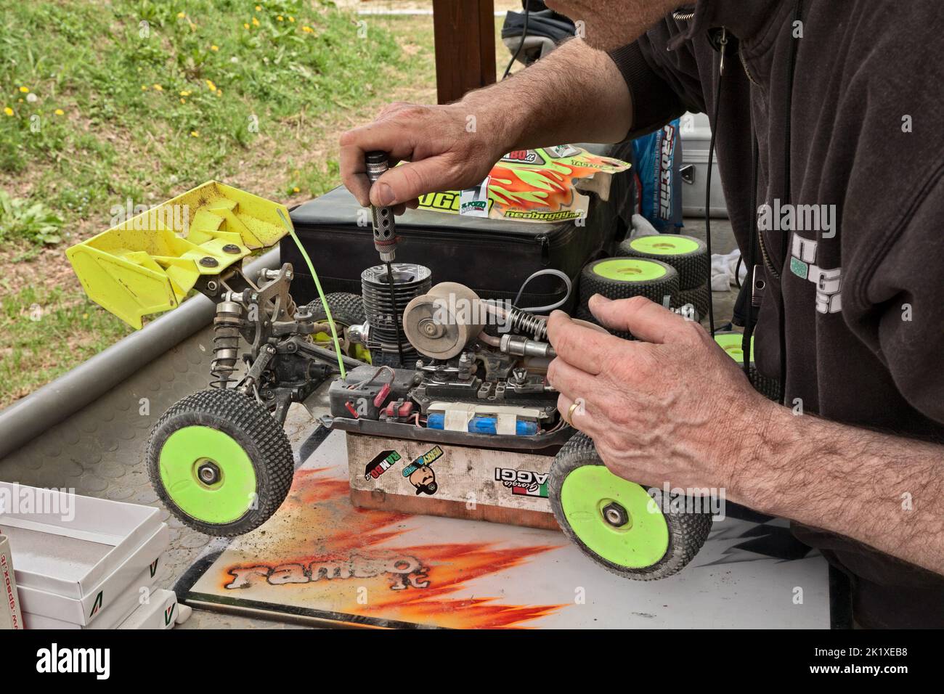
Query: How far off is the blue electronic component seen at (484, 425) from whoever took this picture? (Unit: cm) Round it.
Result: 112
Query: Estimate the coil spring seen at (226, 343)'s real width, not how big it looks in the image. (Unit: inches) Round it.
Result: 1
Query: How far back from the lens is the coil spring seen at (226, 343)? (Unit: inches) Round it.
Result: 47
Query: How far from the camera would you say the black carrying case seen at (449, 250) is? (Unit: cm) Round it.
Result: 147
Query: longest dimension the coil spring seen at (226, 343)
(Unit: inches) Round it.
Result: 3
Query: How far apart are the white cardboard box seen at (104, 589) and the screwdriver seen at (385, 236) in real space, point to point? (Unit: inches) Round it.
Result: 15
